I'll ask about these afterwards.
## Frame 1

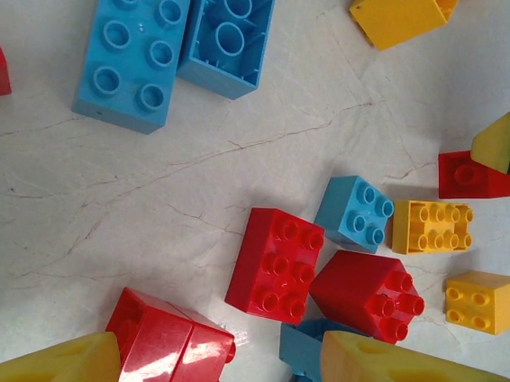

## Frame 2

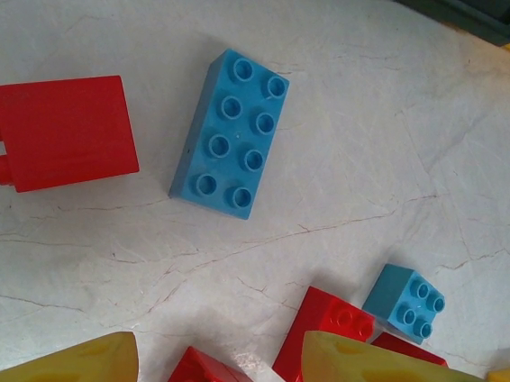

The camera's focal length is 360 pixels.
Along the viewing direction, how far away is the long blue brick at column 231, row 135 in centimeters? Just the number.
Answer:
14.4
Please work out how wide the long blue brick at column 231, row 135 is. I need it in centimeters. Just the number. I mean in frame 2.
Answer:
3.4
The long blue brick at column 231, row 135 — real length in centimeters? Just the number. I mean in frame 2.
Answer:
6.3
